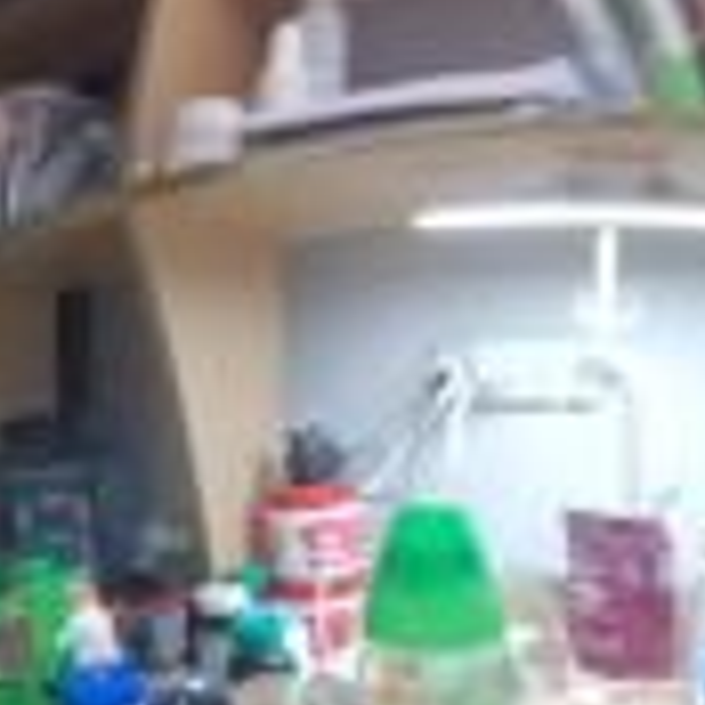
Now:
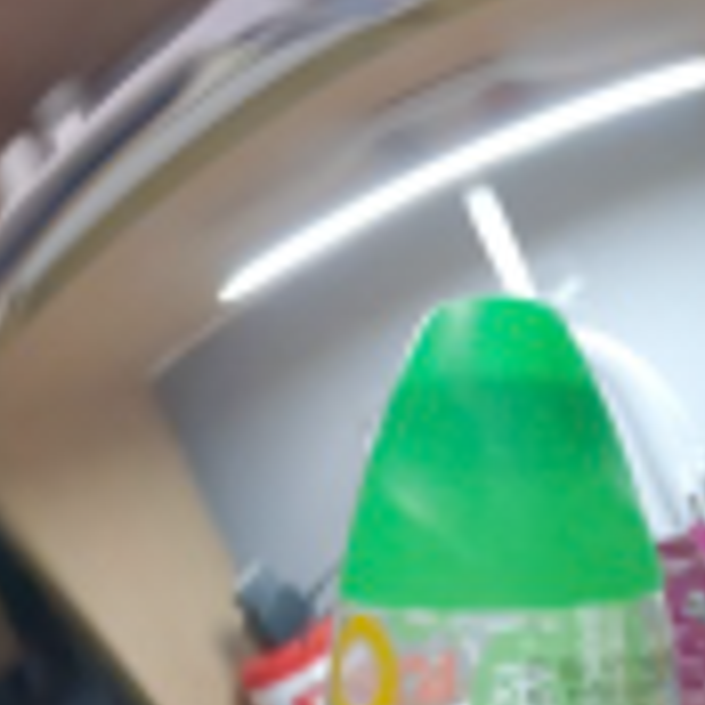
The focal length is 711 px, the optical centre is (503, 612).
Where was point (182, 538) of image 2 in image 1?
[260, 373]
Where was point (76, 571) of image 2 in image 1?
[186, 361]
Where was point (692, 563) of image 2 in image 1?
[638, 541]
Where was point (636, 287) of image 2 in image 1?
[679, 337]
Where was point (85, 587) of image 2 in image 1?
[187, 376]
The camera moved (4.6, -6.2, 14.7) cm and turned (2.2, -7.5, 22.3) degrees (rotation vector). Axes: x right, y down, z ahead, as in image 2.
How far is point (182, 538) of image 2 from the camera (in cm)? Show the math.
Same point in image 1: (260, 373)
Lens distortion: too large to triangulate
Depth ≈ 56.9 cm
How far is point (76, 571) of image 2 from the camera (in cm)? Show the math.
Same point in image 1: (186, 361)
Lens distortion: too large to triangulate
Depth ≈ 44.7 cm
